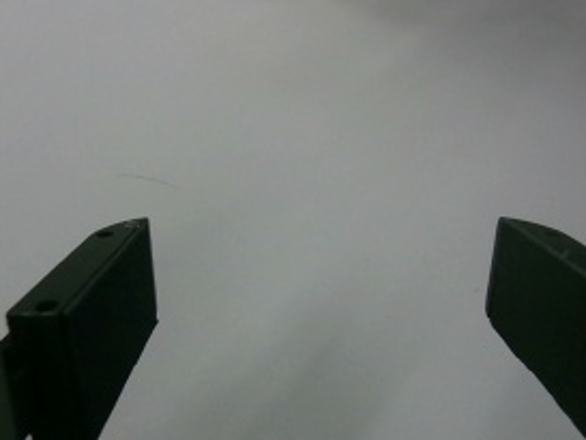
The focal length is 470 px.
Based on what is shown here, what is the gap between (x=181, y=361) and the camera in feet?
0.54

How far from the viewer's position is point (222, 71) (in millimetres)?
273

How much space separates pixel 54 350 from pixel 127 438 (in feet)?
0.32

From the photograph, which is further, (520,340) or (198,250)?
(198,250)

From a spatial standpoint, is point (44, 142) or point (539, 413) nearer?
point (539, 413)

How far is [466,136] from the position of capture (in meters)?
0.26

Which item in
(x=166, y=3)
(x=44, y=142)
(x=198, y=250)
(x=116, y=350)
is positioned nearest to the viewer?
(x=116, y=350)

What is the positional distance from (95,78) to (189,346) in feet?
0.57

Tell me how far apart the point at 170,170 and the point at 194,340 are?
0.09 metres

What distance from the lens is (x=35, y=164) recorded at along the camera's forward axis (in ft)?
0.70

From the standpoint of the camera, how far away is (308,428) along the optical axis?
0.15 metres

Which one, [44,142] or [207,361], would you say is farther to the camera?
[44,142]

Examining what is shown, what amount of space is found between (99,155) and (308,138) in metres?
0.10

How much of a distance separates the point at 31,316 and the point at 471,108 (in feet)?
0.87

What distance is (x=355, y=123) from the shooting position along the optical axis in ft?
0.83

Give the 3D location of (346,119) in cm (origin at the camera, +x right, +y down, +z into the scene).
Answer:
(3.0, -5.6, 25.6)

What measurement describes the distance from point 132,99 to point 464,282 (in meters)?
0.19

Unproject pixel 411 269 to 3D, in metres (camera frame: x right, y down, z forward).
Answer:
(0.050, 0.021, 0.198)

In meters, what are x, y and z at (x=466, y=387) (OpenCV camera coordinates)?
(0.062, 0.060, 0.169)

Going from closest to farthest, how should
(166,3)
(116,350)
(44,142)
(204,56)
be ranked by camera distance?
1. (116,350)
2. (44,142)
3. (204,56)
4. (166,3)

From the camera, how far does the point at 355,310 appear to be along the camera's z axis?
0.602ft

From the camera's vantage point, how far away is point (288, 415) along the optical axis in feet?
0.51

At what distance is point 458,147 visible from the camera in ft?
0.82
